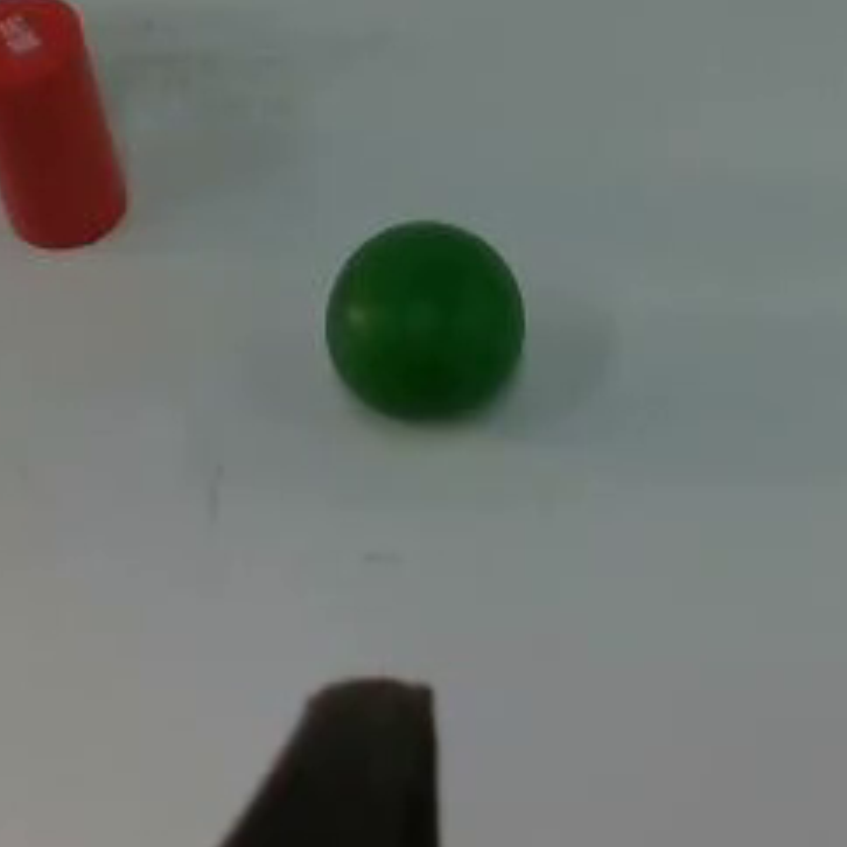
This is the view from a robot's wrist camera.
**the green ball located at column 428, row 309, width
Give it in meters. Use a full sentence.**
The width across the green ball located at column 428, row 309 works out to 0.042 m.

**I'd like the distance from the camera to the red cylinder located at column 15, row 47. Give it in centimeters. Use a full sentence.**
The distance from the camera to the red cylinder located at column 15, row 47 is 46.7 cm.

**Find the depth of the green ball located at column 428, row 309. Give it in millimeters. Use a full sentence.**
In camera coordinates, the green ball located at column 428, row 309 has a depth of 449 mm.

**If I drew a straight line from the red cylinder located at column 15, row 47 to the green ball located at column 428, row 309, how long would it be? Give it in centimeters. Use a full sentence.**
In the real scene, the red cylinder located at column 15, row 47 and the green ball located at column 428, row 309 are separated by 10.9 cm, point to point.

